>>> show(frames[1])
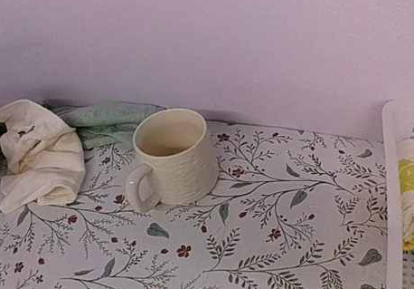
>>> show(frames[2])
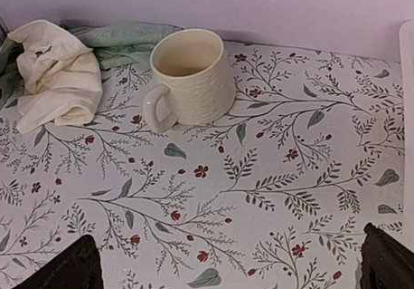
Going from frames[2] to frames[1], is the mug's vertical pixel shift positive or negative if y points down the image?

positive

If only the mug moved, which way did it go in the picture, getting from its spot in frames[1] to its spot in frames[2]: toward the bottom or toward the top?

toward the top

